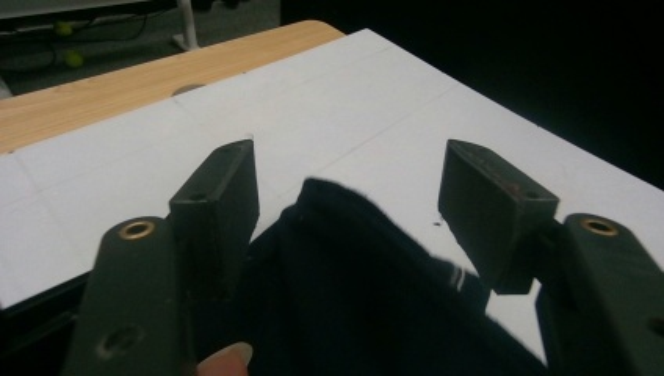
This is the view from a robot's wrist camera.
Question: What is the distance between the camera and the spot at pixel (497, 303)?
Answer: 223 mm

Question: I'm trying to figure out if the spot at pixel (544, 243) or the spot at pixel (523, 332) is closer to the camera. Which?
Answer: The spot at pixel (544, 243)

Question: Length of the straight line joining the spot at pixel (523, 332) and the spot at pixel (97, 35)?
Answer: 1964 mm

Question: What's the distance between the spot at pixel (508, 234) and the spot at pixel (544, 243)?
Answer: 7 mm

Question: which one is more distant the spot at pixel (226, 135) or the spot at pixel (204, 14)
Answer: The spot at pixel (204, 14)

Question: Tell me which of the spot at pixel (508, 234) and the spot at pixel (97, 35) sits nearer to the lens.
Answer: The spot at pixel (508, 234)

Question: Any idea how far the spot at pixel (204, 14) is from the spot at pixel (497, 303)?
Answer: 2086 mm

